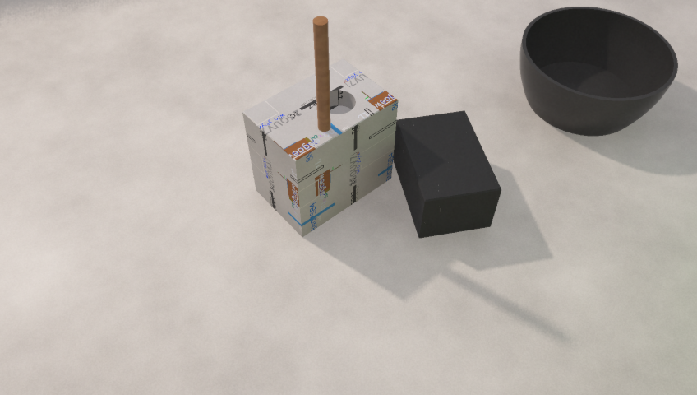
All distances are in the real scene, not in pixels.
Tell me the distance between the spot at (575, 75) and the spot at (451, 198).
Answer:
Approximately 19 cm.
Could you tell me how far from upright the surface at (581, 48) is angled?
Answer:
Approximately 21°.
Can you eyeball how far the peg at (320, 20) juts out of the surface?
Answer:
Approximately 7 cm.
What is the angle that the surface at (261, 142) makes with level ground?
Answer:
Approximately 90°.
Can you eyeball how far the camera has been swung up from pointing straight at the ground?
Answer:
Approximately 39°.
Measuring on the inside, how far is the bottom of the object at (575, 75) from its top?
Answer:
Approximately 4 cm.
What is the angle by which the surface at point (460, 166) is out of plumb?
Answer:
Approximately 90°.
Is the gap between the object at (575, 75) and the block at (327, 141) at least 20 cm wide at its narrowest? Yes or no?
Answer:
No.
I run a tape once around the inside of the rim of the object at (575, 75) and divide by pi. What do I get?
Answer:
Approximately 10 cm.
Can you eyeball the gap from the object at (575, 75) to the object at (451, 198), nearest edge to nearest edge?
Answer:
Approximately 6 cm.
